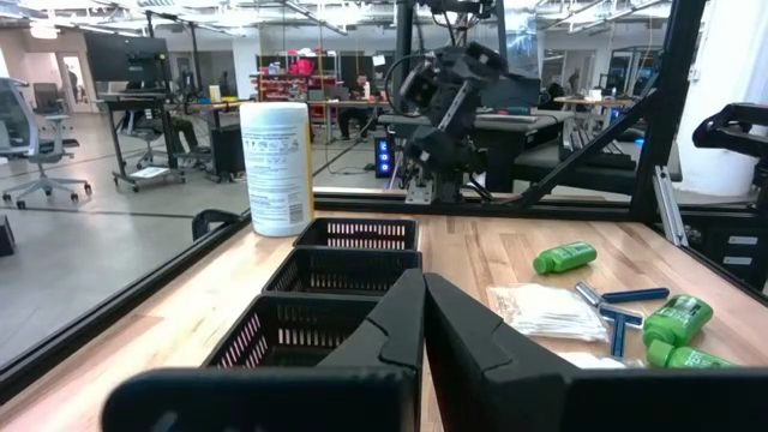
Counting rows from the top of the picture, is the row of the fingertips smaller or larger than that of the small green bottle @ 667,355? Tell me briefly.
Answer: The row number is smaller for the fingertips.
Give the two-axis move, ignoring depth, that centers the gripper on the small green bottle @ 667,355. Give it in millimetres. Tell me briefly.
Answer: About 237 millimetres right and 172 millimetres down.
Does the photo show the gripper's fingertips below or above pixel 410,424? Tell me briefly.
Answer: The gripper's fingertips appear above pixel 410,424 in the photo.
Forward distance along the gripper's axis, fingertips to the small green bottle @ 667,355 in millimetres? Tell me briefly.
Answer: 182 millimetres in the pointing direction.
